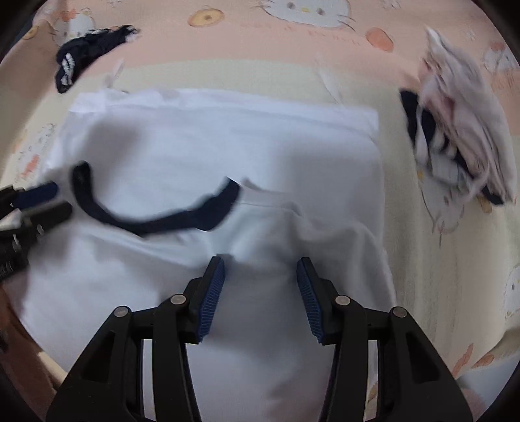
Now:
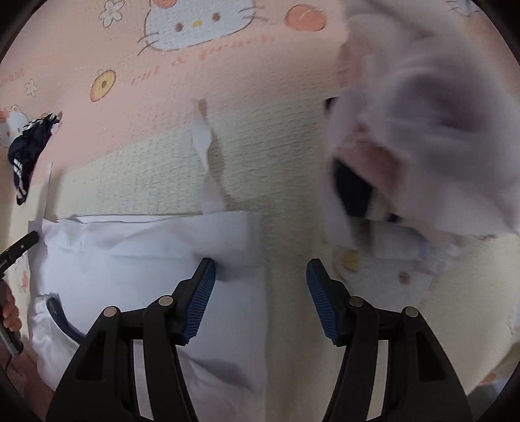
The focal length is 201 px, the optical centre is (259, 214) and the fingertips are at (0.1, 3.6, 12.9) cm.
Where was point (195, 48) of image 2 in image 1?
[301, 25]
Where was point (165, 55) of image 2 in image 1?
[275, 19]
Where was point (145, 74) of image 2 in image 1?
[256, 24]
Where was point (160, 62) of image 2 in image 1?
[270, 22]
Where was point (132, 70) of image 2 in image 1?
[243, 17]
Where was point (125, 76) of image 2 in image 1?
[234, 18]
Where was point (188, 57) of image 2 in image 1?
[297, 29]
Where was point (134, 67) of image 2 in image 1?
[245, 16]
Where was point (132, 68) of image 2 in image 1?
[243, 16]
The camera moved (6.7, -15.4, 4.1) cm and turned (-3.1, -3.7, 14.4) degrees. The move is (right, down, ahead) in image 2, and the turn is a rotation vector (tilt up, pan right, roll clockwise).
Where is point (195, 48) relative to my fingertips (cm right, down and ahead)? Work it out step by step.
Same point in image 1: (301, 25)
Lens distortion: too large to triangulate
Depth by eye: about 13.6 cm
Right of the camera: about -6.2 cm
Down from the camera: about -16.1 cm
Offset = (right, down, depth) - fingertips = (-6.2, -16.1, 13.6) - (0.1, 3.6, 12.9) = (-6.3, -19.7, 0.7) cm
If I closed now, would that point be between the fingertips? no
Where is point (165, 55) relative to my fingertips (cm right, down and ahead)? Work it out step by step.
Same point in image 1: (275, 19)
Lens distortion: too large to triangulate
Depth by eye: about 13.6 cm
Right of the camera: about -9.5 cm
Down from the camera: about -16.2 cm
Offset = (right, down, depth) - fingertips = (-9.5, -16.2, 13.6) - (0.1, 3.6, 12.9) = (-9.6, -19.8, 0.7) cm
If I closed now, would that point be between the fingertips? no
